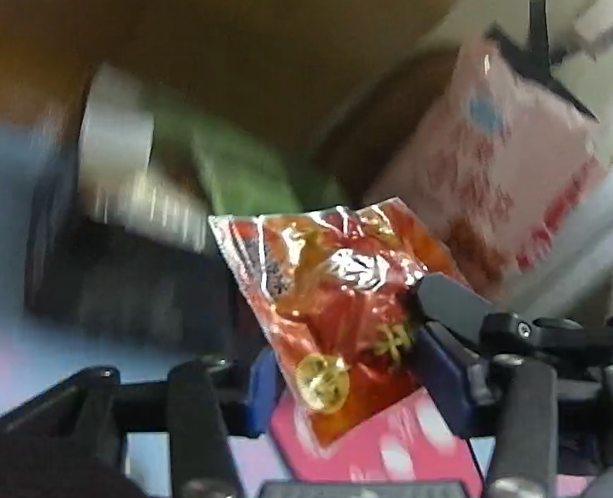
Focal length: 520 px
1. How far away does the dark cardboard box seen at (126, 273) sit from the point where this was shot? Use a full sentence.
The dark cardboard box seen at (126, 273) has a depth from the camera of 22.3cm.
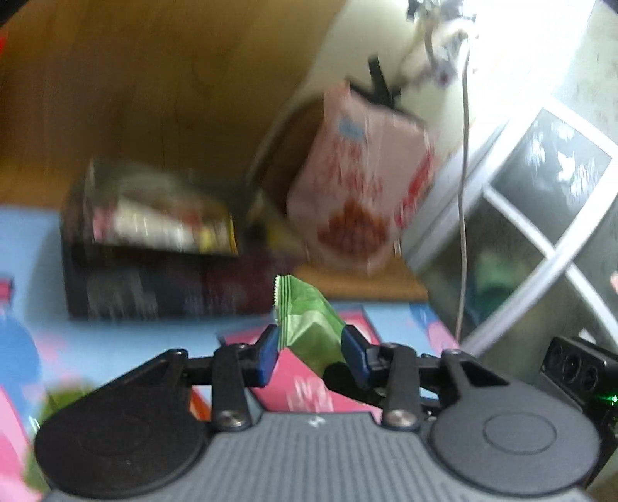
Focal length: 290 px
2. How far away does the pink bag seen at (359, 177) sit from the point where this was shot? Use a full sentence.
The pink bag seen at (359, 177) has a depth from the camera of 34.4cm.
